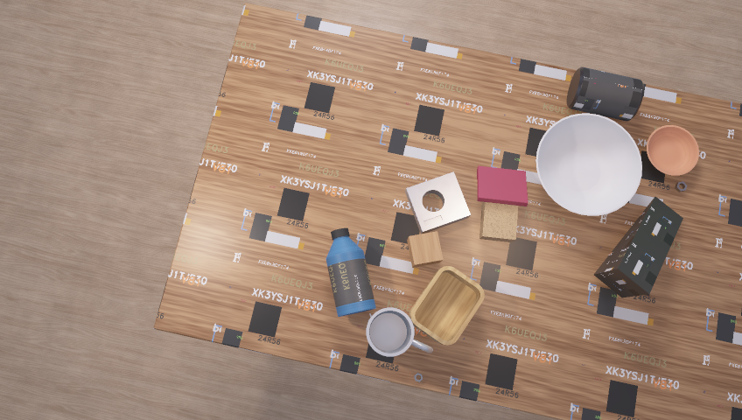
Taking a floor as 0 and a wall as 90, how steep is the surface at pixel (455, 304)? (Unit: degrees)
0°
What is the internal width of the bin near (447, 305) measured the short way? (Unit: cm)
7.4 cm
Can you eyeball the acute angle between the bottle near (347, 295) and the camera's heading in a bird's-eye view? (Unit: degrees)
14°
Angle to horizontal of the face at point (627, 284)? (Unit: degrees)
90°
